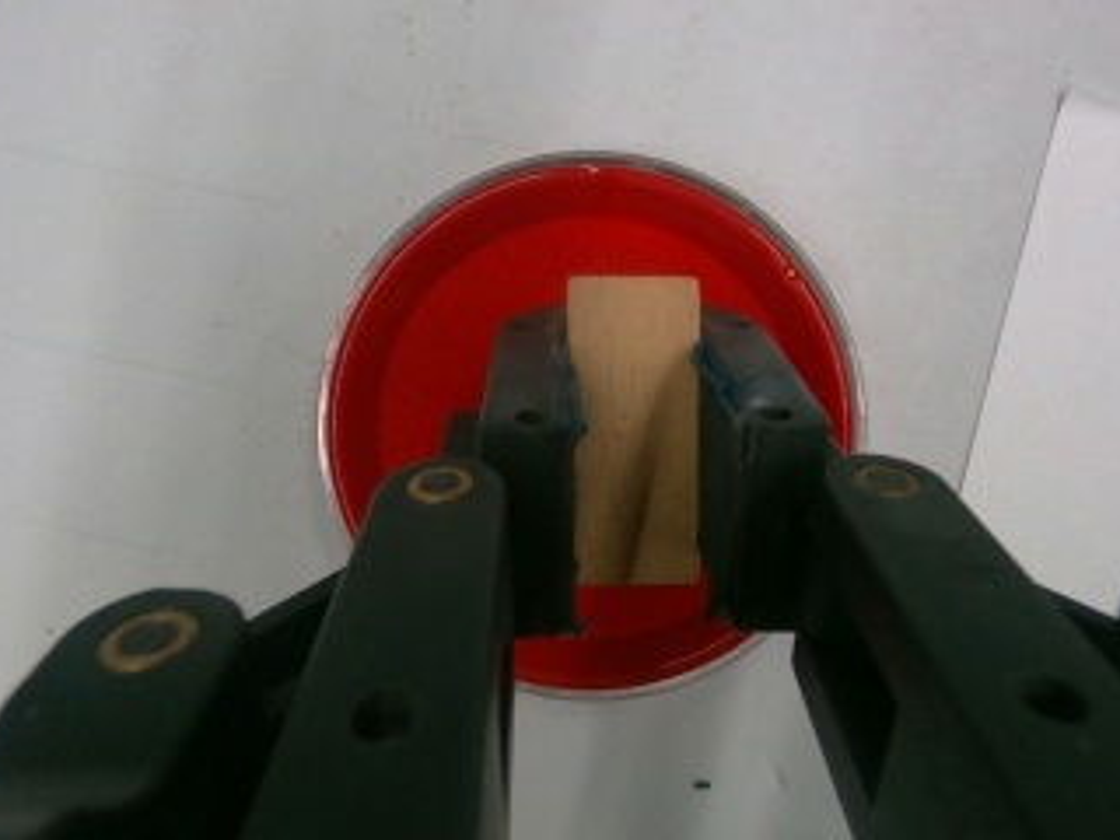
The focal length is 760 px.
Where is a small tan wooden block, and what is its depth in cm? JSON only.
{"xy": [631, 313], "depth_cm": 9.3}
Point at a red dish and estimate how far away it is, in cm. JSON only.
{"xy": [551, 218], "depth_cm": 10.9}
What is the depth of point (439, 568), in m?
0.06
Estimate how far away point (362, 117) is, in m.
0.12
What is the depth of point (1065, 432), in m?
0.12
